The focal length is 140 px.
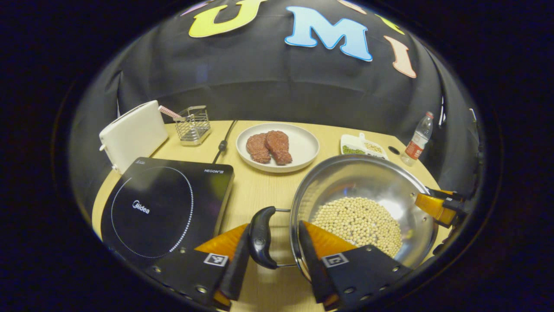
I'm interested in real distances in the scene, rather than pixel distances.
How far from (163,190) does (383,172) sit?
397 mm

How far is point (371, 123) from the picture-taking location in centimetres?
52.5

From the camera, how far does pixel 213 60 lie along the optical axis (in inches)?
13.80

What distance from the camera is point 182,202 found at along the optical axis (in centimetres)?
15.8

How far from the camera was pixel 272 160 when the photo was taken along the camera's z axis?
32.6 centimetres

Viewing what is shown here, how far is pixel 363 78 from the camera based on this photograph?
1.263ft

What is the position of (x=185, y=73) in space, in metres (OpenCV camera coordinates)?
(-0.366, -0.388, 0.359)

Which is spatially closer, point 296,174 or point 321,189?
point 321,189

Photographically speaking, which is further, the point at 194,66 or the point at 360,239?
the point at 194,66

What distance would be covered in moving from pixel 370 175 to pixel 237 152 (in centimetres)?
31.5

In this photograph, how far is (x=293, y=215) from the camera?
13.5 cm

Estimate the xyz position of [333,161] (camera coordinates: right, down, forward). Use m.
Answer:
(0.091, 0.005, 0.205)

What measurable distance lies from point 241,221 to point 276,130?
0.310 metres

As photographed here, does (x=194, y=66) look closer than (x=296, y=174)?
No

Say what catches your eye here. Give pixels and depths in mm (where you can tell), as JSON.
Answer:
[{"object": "steel pot", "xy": [368, 182], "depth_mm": 224}, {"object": "black induction cooktop", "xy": [160, 203]}, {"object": "cord", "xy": [223, 145]}, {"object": "white toaster", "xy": [132, 134]}, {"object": "wire basket", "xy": [193, 125]}]

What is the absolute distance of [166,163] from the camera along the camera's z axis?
0.704 feet

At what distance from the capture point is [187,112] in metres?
0.365

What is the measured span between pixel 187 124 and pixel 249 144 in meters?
0.213
